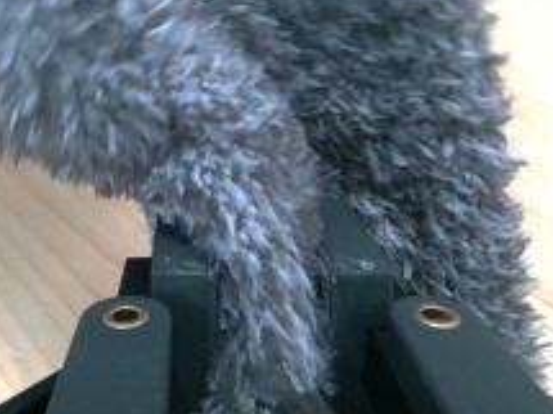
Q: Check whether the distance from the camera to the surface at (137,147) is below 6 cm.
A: No.
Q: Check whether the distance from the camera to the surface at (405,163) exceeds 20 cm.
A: No.
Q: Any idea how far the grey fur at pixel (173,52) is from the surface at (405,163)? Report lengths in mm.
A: Around 44 mm.
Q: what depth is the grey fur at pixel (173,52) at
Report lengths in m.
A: Around 0.082 m.
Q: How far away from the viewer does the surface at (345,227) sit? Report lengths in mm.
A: Around 88 mm.
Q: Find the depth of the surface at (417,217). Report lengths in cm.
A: Around 10.3 cm.
